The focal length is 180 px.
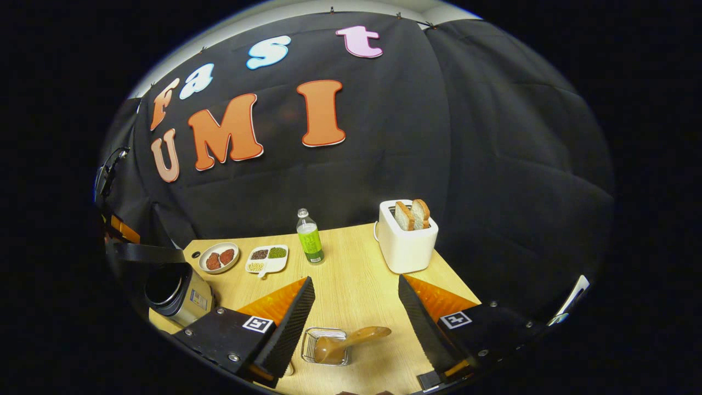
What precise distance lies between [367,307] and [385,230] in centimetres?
24.8

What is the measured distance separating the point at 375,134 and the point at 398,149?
0.120m

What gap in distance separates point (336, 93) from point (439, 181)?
2.090 ft

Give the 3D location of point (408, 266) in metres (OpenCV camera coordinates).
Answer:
(0.153, 0.203, 0.433)

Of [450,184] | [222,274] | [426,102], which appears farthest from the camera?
[450,184]

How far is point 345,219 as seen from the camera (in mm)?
781

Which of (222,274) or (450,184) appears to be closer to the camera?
(222,274)

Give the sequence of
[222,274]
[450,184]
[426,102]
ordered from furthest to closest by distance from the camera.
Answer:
[450,184] → [426,102] → [222,274]

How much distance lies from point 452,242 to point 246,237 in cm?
104.1

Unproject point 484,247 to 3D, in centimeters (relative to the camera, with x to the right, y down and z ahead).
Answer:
(57.8, 23.0, 58.5)

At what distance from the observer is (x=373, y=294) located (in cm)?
40.0

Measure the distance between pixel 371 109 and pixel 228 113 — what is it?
0.576 m

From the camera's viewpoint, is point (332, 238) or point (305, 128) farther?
point (332, 238)

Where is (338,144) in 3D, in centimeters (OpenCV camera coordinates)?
(-5.4, -24.5, 64.0)

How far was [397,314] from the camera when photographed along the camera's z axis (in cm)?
32.4

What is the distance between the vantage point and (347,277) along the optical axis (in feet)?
1.555

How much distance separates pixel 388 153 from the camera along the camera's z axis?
0.685 metres

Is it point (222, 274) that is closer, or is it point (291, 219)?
point (222, 274)

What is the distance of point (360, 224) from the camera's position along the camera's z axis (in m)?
0.805

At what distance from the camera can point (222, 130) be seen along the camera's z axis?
50.8cm

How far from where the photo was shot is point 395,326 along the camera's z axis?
0.289 metres

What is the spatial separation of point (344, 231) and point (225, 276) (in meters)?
0.537

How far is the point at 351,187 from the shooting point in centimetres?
72.4
